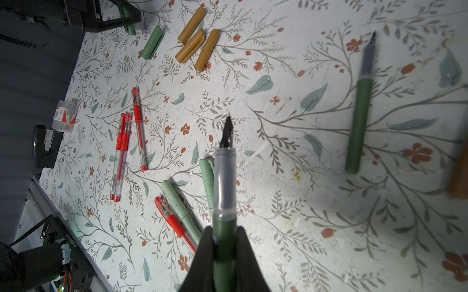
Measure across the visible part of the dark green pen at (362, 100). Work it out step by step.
Actual span ≈ 11.9 cm
Edges: (352, 173), (371, 37)
Apparent span = √((371 − 352)² + (173 − 37)²) = 137 px
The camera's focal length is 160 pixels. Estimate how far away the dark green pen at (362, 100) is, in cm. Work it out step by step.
Distance from the camera = focal length × actual span ÷ apparent span = 160 × 11.9 ÷ 137 = 13.9 cm
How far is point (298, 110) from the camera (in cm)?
17.7
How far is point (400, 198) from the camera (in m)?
0.132
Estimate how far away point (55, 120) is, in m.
0.397
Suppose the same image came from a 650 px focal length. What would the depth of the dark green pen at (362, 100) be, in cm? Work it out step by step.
Distance from the camera = focal length × actual span ÷ apparent span = 650 × 11.9 ÷ 137 = 56.5 cm
